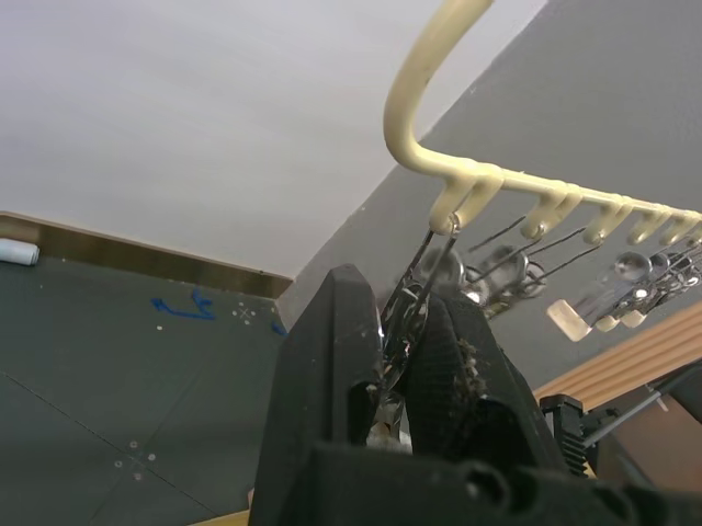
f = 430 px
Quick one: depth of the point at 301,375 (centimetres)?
From where the picture was taken, the point at 301,375 is about 6.6 centimetres away.
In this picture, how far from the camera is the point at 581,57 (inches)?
The point at 581,57 has a depth from the camera of 31.2 inches.
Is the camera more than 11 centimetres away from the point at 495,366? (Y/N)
N
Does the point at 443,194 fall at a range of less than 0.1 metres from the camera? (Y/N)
Y
